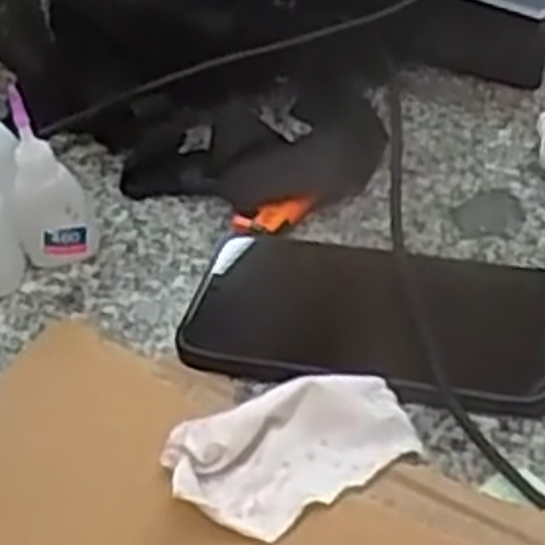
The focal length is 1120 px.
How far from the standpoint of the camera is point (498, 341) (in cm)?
46.5

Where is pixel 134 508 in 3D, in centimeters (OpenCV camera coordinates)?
(-5.2, 8.9, 43.1)

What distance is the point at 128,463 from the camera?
1.468 feet

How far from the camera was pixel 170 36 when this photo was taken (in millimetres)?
577

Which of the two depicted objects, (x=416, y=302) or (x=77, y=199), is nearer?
(x=416, y=302)

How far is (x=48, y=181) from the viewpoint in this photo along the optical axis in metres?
0.52

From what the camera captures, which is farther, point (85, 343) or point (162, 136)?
point (162, 136)

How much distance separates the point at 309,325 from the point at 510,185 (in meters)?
0.14

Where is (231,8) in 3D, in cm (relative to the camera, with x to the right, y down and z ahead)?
(-2.1, -13.5, 57.5)

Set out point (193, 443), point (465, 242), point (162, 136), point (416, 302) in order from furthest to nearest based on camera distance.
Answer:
point (162, 136)
point (465, 242)
point (416, 302)
point (193, 443)

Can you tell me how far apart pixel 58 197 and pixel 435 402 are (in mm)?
200

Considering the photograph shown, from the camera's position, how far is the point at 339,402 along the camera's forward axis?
0.44 meters

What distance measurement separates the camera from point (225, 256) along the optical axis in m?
0.50

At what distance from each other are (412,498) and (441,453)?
1.12 inches

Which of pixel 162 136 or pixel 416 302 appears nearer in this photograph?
pixel 416 302

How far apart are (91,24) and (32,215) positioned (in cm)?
10.5

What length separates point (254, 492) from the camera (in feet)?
1.39

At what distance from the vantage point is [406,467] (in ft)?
1.41

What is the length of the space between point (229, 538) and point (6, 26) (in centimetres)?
33.2

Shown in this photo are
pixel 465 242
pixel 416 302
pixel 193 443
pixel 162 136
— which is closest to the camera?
pixel 193 443

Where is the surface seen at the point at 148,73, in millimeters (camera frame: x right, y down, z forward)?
(-64, -104, 590)

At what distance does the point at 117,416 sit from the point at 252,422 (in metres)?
0.07

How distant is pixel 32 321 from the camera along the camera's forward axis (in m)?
0.53
